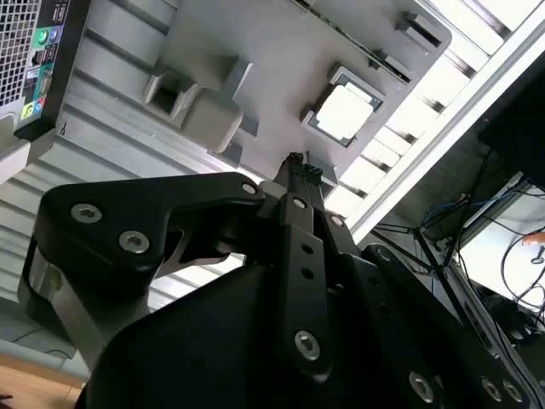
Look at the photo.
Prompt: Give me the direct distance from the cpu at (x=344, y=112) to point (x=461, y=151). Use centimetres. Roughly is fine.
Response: Roughly 115 cm.

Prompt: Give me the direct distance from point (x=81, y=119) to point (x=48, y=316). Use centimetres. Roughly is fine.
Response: Roughly 32 cm.

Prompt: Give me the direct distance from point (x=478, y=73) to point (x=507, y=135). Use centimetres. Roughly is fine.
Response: Roughly 99 cm.

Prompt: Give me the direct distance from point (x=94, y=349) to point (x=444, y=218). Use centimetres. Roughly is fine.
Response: Roughly 150 cm.

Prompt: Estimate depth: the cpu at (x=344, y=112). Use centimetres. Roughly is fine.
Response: The camera is 32 cm from the cpu at (x=344, y=112).

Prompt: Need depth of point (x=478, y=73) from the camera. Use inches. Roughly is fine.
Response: It's roughly 12 in from the lens.

